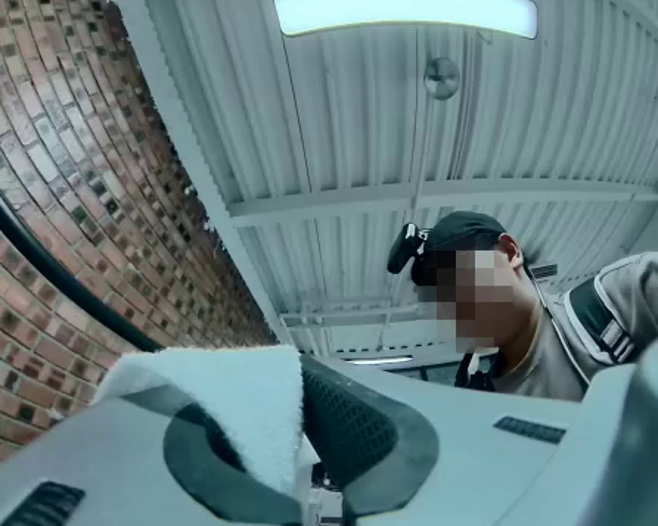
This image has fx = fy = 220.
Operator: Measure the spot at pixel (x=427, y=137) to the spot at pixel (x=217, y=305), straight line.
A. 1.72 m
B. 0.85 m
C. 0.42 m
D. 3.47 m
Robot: A
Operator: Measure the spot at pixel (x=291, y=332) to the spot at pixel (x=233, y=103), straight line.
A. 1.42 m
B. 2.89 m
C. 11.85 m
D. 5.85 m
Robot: B
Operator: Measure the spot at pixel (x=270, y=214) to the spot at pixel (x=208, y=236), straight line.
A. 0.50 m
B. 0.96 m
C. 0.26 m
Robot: A
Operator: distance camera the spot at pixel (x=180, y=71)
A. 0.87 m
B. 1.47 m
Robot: A
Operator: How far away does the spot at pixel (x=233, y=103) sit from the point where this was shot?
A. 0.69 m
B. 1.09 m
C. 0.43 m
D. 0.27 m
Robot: B
